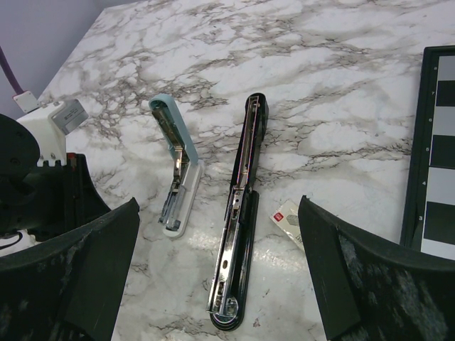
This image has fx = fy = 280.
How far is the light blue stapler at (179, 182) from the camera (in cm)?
34.5
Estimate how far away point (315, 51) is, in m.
0.416
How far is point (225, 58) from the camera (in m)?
0.487
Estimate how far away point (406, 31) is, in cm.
37.1
